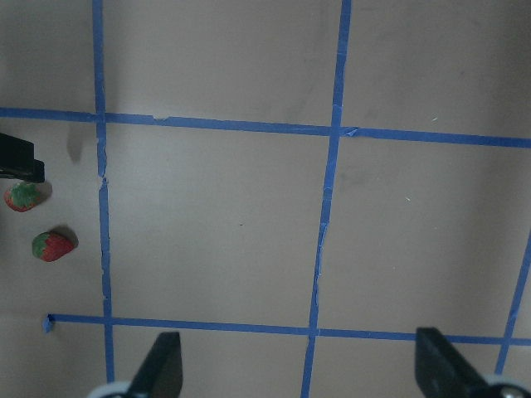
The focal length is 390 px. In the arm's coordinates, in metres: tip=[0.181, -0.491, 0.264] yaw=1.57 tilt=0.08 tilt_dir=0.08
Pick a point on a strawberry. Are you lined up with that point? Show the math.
Strawberry: at (51, 246)
Where the gripper would land: (278, 208)
Gap right in the picture ≈ -0.239 m
Gap up in the picture ≈ -0.028 m
Picture right, in the arm's axes = (cos(yaw), sin(yaw)) = (cos(1.57), sin(1.57)) = (0.001, 1.000)
Picture up, in the arm's axes = (-sin(yaw), cos(yaw)) = (-1.000, 0.001)
Move = gap right × picture right + gap up × picture up = -0.239 × (0.001, 1.000) + (-0.028) × (-1.000, 0.001) = (0.028, -0.239) m
Goal = tip + move = (0.181, -0.491) + (0.028, -0.239) = (0.209, -0.730) m
Length of the move = √(0.028² + (-0.239)²) = 0.241 m
Lined up (within 0.02 m)? 0.241 ≥ 0.02, so no
